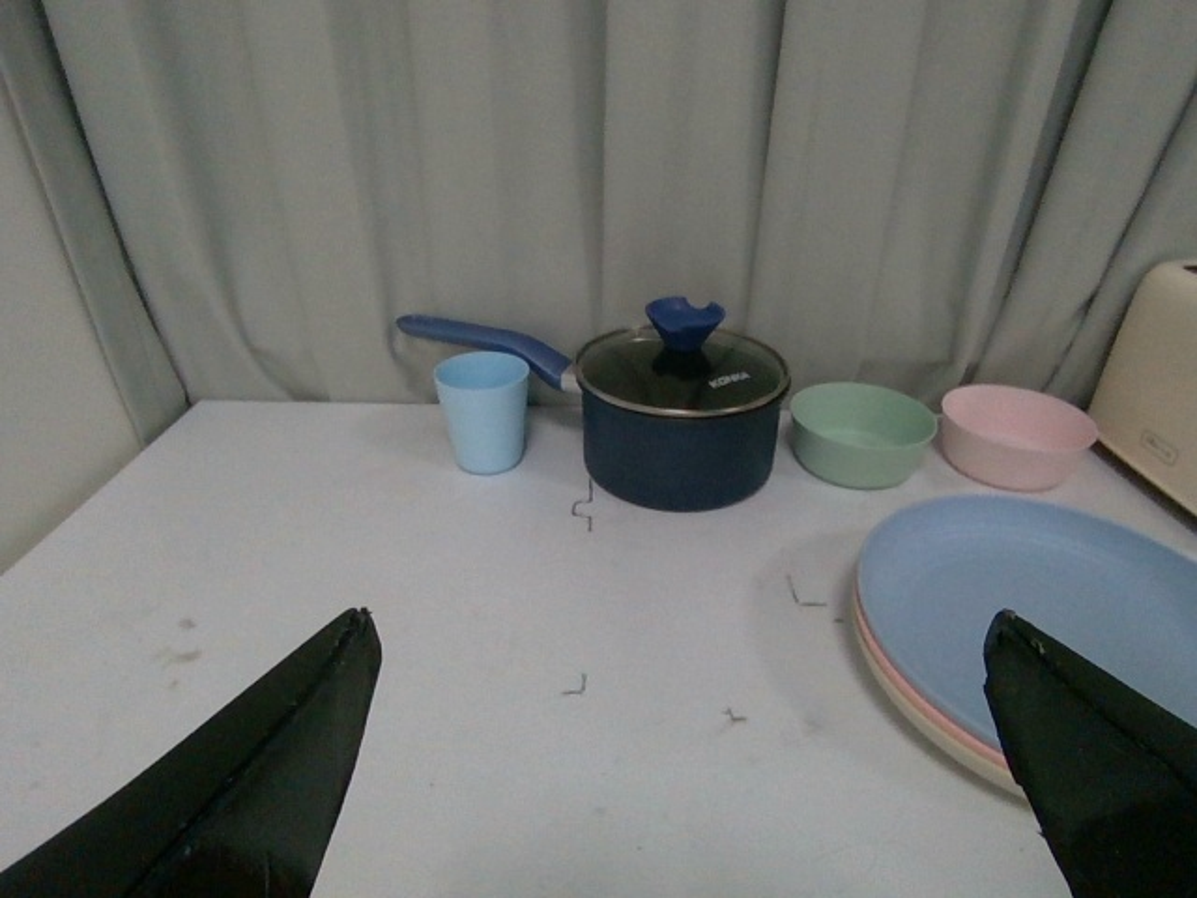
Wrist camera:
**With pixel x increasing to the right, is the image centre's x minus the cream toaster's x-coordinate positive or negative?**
Negative.

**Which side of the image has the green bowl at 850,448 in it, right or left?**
Right.

